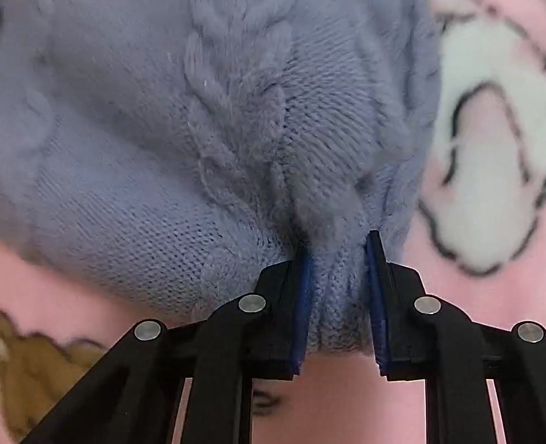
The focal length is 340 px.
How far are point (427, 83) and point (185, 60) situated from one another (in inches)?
3.65

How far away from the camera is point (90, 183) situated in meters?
0.133

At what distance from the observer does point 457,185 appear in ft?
0.469

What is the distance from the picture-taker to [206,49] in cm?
11.2

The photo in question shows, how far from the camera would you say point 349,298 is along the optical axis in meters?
0.103

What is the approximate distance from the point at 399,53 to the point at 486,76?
8.8 cm

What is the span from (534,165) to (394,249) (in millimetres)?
104

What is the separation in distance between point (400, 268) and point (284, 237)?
37 mm

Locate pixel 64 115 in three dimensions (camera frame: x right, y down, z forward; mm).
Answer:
(-108, -46, 144)

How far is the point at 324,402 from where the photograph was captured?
0.136 meters

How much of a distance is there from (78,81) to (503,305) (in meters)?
0.229

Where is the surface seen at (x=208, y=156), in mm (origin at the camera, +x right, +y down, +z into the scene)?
(-23, -22, 117)

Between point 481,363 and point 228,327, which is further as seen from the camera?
point 228,327

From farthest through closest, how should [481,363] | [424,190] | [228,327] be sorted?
[424,190], [228,327], [481,363]

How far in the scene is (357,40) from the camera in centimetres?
10.2

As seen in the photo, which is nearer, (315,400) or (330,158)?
(330,158)

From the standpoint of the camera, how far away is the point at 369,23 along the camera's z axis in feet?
0.349

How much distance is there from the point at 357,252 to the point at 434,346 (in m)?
0.043

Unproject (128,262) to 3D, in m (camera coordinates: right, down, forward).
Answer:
(-0.056, 0.017, 0.124)

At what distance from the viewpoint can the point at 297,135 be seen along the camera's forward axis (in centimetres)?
9.9

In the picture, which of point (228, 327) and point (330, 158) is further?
point (330, 158)

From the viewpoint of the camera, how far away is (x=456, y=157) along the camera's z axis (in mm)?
146

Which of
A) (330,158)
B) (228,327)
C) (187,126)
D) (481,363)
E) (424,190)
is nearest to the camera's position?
(481,363)
